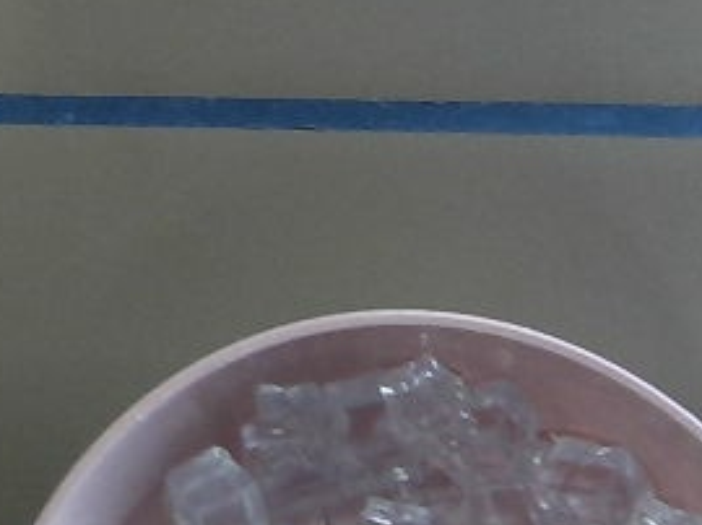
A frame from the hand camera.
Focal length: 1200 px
1. what depth is point (123, 388) at
15.1 inches
2. At what distance from the camera does point (414, 237) appear?
15.0 inches
3. Estimate how far from the lens point (591, 144) is.
15.0 inches
4. Depth reading at point (601, 515)?
13.2 inches
5. Which of these is closer to the viewer: point (487, 258) or point (495, 365)?
point (495, 365)
